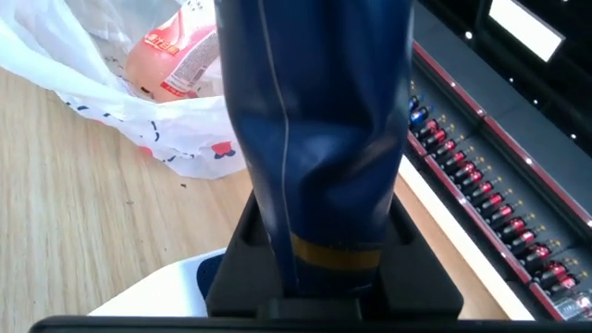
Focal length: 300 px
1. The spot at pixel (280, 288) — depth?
~0.069 m
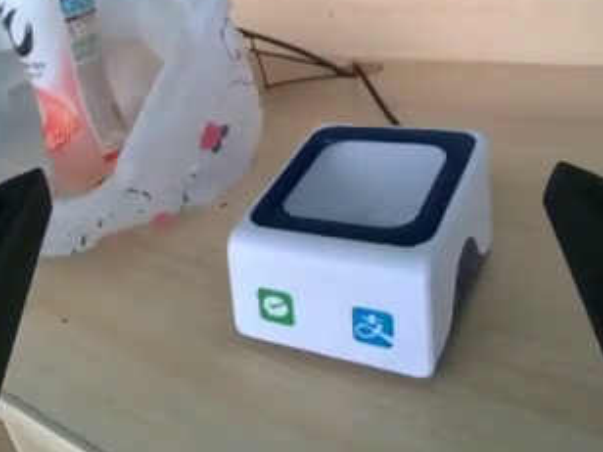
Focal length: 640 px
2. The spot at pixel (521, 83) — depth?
~0.547 m
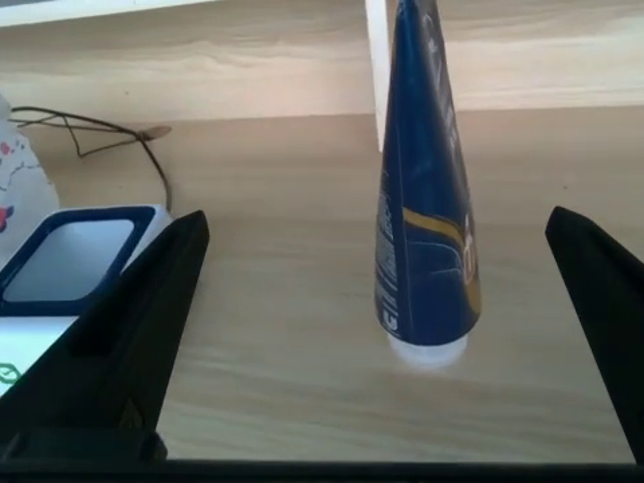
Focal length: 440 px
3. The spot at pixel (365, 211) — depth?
~0.369 m
